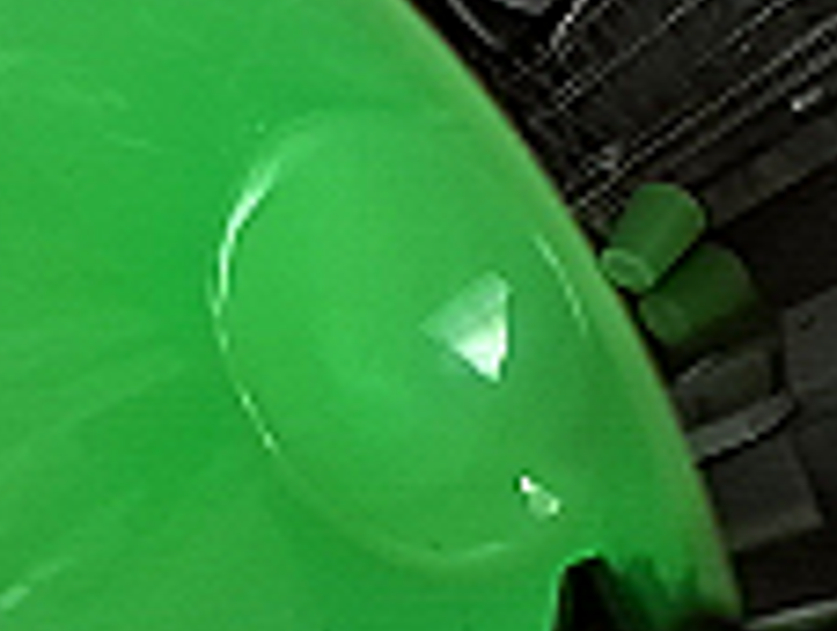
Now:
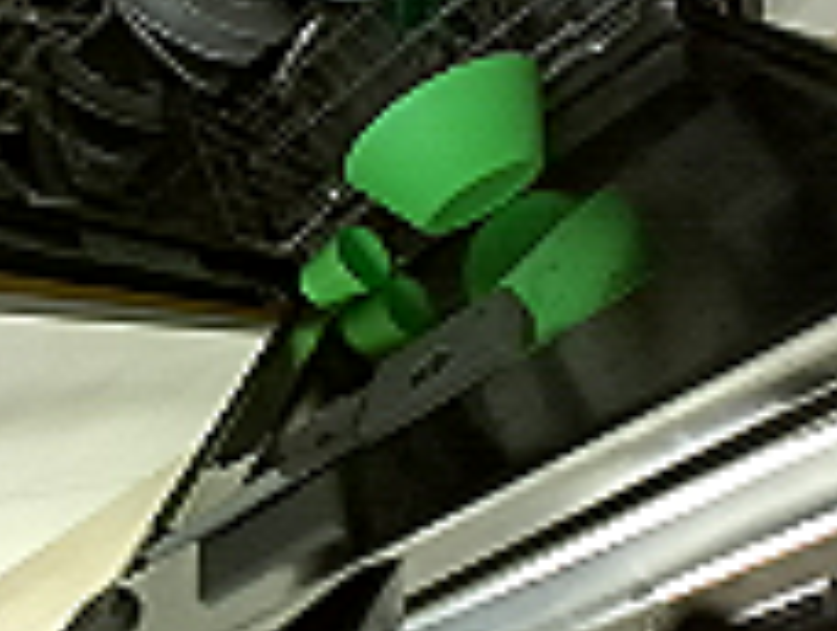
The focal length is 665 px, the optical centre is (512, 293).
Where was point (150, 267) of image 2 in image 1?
hidden
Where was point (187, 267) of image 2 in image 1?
hidden
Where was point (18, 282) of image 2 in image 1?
hidden
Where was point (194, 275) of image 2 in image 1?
hidden
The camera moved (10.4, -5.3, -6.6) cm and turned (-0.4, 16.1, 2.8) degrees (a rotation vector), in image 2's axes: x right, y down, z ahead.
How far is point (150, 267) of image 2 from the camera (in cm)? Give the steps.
In image 1: hidden, so can't triangulate
Estimated depth ≈ 60.1 cm
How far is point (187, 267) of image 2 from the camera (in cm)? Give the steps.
In image 1: hidden, so can't triangulate
Estimated depth ≈ 62.2 cm
